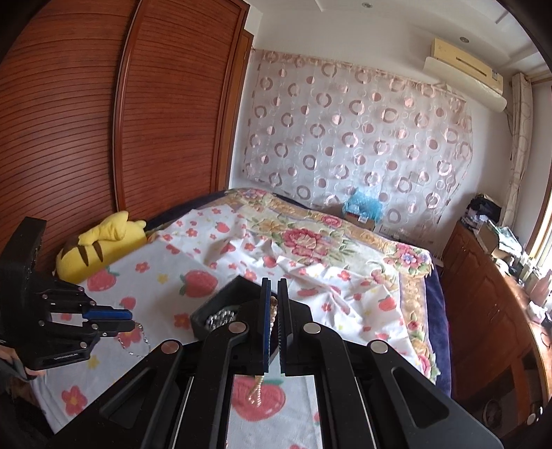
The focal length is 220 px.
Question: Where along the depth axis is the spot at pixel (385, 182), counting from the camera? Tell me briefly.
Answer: Seen from the camera, the spot at pixel (385, 182) lies at a depth of 180.9 centimeters.

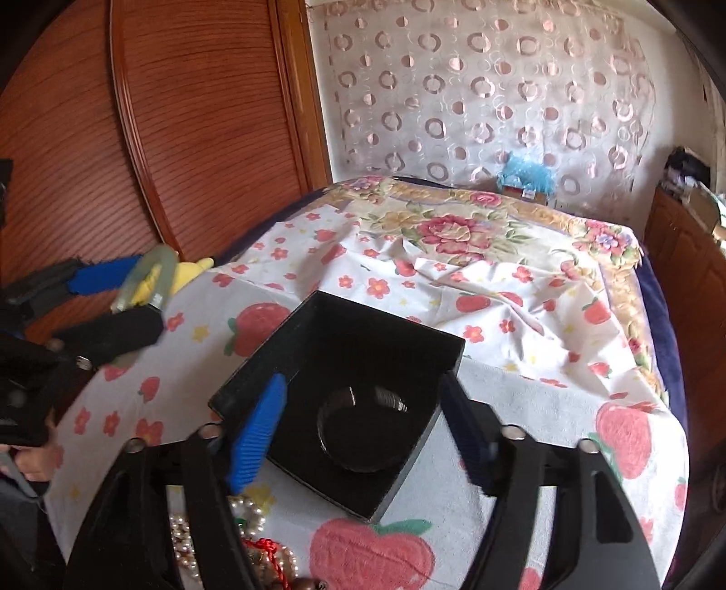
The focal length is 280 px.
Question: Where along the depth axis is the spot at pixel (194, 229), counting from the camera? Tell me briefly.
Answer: Seen from the camera, the spot at pixel (194, 229) lies at a depth of 80.1 centimeters.

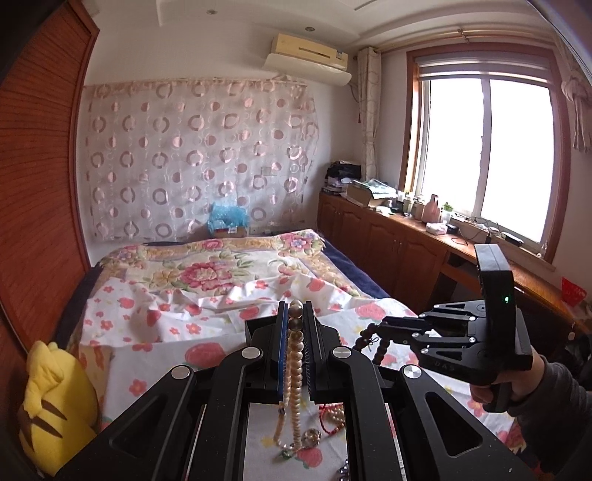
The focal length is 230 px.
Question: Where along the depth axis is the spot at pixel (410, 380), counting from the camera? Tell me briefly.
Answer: Seen from the camera, the spot at pixel (410, 380) lies at a depth of 6.1 centimeters.

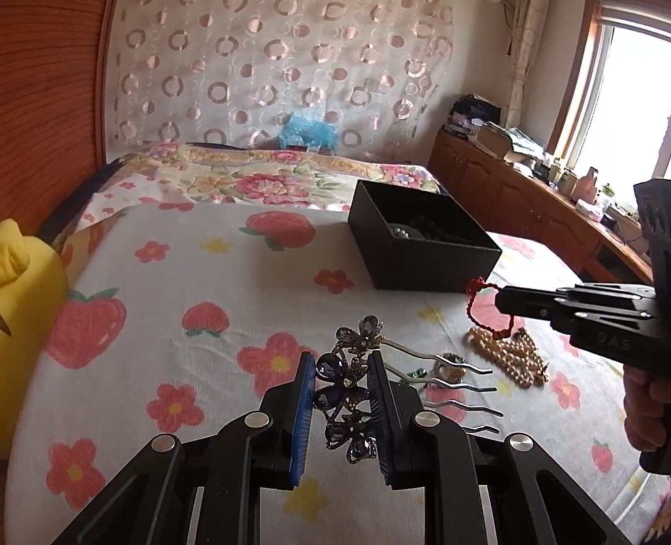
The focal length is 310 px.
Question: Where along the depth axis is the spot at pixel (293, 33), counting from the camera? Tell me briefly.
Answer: Seen from the camera, the spot at pixel (293, 33) lies at a depth of 151.3 centimeters.

